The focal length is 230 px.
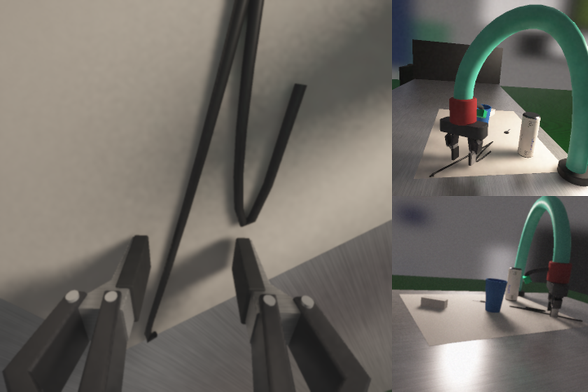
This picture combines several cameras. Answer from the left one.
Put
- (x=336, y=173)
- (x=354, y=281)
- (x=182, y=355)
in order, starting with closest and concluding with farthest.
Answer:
(x=336, y=173), (x=354, y=281), (x=182, y=355)

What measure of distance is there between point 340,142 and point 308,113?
0.078ft

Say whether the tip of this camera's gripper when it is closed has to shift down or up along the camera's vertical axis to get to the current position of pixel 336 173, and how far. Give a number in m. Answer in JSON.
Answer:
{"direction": "up", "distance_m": 0.044}

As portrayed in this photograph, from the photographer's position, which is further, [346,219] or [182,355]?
[182,355]

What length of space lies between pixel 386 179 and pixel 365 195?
0.01 meters

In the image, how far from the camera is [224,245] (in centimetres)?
13.7

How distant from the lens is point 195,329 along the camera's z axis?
0.600 feet

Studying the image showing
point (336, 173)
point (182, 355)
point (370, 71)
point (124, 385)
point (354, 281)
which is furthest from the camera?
point (124, 385)

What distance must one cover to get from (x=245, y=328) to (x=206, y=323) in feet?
0.11

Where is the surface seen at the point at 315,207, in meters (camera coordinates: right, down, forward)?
(0.066, 0.006, 0.128)

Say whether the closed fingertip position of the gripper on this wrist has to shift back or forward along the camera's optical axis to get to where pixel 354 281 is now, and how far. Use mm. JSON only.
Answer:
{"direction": "forward", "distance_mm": 35}

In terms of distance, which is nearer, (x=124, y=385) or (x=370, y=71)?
(x=370, y=71)

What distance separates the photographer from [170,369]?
21.4cm

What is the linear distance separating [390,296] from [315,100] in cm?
18.0

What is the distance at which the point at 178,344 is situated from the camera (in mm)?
192

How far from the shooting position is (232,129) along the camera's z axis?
3.97 inches

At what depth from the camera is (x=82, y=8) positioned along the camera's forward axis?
0.08 meters

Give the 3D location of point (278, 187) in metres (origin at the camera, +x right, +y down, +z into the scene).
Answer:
(0.043, -0.005, 0.119)

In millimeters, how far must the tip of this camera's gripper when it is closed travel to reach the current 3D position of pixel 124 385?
187

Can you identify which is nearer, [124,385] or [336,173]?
[336,173]

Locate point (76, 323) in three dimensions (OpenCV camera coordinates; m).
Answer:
(-0.046, 0.049, 0.088)

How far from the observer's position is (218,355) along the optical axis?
20.8 centimetres

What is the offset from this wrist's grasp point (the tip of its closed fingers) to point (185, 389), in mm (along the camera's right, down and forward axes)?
(-8, 169, 108)

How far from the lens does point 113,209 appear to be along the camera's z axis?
0.12 m

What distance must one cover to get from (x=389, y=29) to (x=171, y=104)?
3.41 inches

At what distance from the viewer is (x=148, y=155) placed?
10.4 cm
